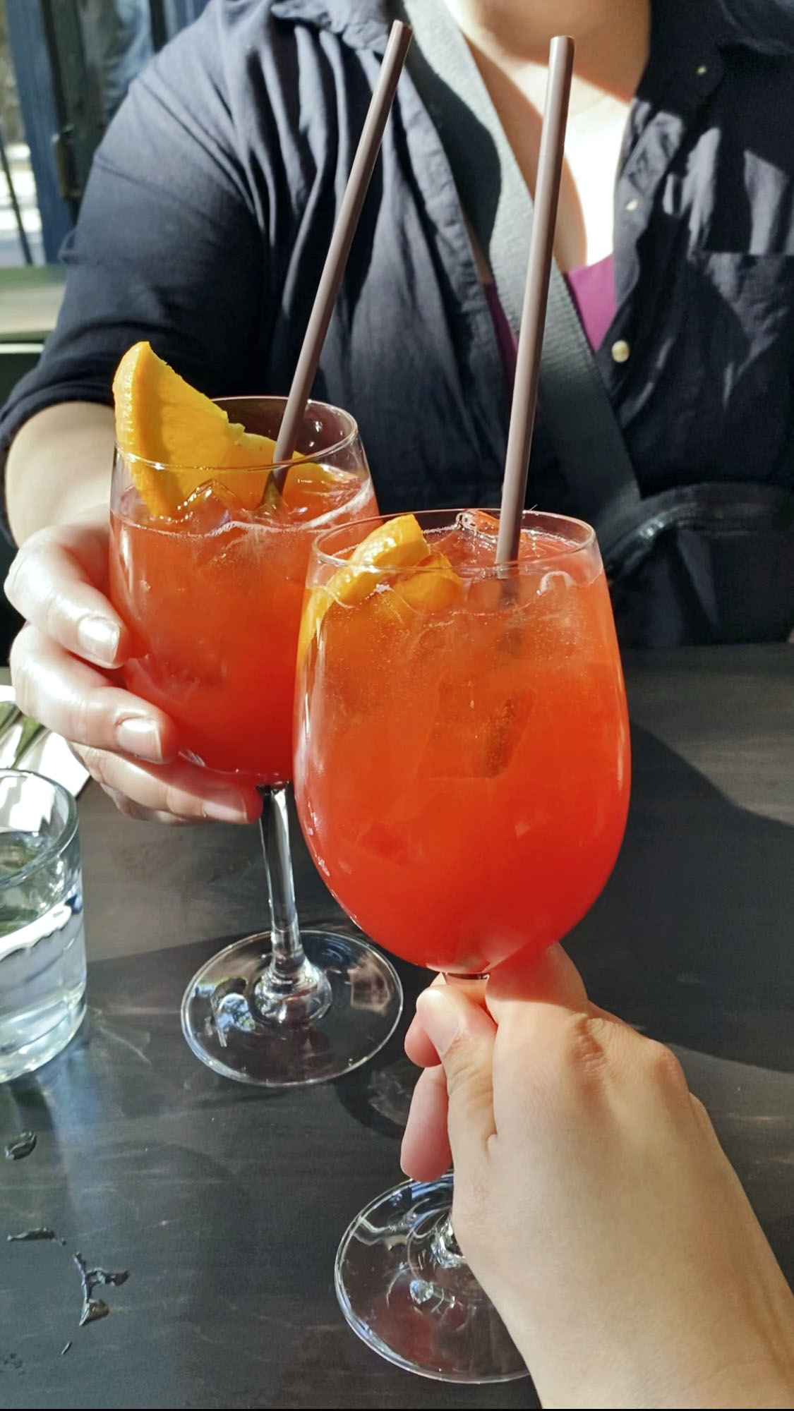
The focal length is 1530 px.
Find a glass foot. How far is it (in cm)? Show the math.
Pixel: (298, 1021)
Opposite edges: (183, 1027), (400, 996)
Size in pixels = √((400 - 183)² + (1027 - 996)²) = 219 px
Real size ≈ 7.2 cm
Distance from the camera = focal length · real size / size in pixels = 1530 · 7.2 / 219 = 50.3 cm
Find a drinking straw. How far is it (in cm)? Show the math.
Pixel: (534, 298)
Opposite edges: (504, 560), (564, 35)
Size in pixels = √((564 - 504)² + (560 - 35)²) = 528 px
Real size ≈ 12.4 cm
Distance from the camera = focal length · real size / size in pixels = 1530 · 12.4 / 528 = 35.9 cm
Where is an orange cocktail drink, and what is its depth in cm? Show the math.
Pixel: (241, 687)
Opposite edges: (145, 343), (297, 1082)
Size in pixels = √((297 - 145)² + (1082 - 343)²) = 754 px
Real size ≈ 22.1 cm
Distance from the camera = focal length · real size / size in pixels = 1530 · 22.1 / 754 = 44.8 cm
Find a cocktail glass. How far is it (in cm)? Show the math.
Pixel: (458, 828)
Opposite edges: (423, 1371), (479, 518)
Size in pixels = √((479 - 423)² + (1371 - 518)²) = 855 px
Real size ≈ 21.0 cm
Distance from the camera = focal length · real size / size in pixels = 1530 · 21.0 / 855 = 37.6 cm
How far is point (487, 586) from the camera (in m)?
0.36
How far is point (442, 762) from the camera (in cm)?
36.5
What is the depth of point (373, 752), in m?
0.37
